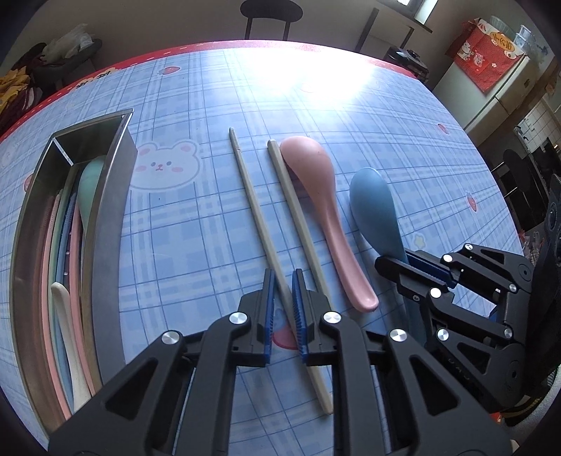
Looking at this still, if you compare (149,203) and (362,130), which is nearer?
(149,203)

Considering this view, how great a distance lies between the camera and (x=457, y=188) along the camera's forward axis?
216mm

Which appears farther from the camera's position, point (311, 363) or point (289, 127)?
point (289, 127)

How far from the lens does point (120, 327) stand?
0.314 ft

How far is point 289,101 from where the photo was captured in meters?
0.203

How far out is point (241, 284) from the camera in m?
0.125

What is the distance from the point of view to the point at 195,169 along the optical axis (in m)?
0.149

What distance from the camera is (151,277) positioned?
114mm

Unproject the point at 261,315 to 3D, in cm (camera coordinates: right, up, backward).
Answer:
(-0.8, -3.7, -8.3)

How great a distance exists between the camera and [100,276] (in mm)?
81

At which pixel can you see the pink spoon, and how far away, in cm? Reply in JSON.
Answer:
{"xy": [325, 210], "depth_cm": 14.6}

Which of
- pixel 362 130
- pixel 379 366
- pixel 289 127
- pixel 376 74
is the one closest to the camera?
pixel 379 366

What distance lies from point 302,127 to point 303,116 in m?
0.017

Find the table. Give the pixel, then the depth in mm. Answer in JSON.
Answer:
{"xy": [403, 147], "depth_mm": 214}

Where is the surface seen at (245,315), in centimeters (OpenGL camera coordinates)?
(-1.4, -3.5, -7.9)

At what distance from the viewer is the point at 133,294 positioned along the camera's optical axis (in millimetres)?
107

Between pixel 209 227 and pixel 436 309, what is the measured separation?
0.483ft

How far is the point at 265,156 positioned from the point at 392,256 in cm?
12.0
